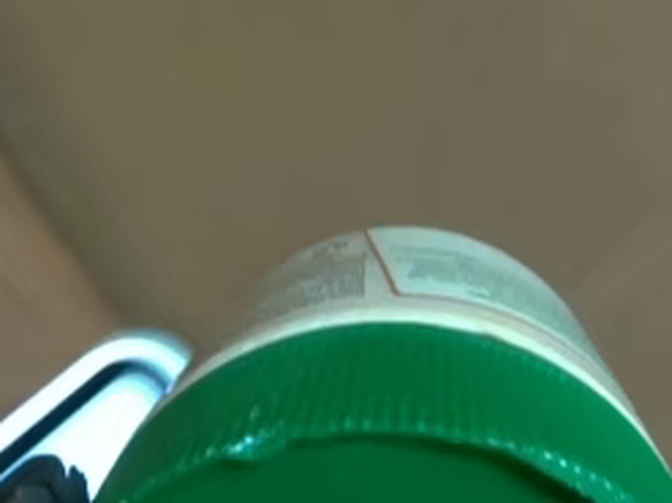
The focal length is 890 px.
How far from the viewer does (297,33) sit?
343mm

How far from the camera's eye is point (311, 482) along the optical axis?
0.211ft

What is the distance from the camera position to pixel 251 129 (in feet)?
1.23

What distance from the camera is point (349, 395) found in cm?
7.0

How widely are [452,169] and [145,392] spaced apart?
0.439ft

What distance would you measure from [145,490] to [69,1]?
40.8 centimetres

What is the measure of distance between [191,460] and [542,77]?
0.24 meters

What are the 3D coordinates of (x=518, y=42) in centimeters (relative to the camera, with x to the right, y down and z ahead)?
(6.0, -6.9, 28.1)

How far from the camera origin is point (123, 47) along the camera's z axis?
0.41 metres

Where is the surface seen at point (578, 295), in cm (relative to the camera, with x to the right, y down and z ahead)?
(8.3, 1.5, 29.7)

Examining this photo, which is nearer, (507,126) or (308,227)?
(507,126)

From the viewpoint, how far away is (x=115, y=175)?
1.466ft

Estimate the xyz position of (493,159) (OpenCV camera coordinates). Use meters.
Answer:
(0.055, -0.032, 0.302)

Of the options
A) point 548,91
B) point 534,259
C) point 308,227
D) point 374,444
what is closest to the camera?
point 374,444

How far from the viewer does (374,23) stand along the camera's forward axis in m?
0.32

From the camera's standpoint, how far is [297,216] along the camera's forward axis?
0.37m

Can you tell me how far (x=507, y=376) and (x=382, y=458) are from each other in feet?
0.06

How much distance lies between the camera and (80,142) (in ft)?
1.51

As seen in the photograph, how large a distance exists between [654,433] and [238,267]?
0.20 metres

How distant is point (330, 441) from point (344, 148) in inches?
11.24

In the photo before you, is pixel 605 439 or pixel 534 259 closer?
pixel 605 439

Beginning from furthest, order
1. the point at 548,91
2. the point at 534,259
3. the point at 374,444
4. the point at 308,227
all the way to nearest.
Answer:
the point at 308,227 > the point at 534,259 > the point at 548,91 > the point at 374,444
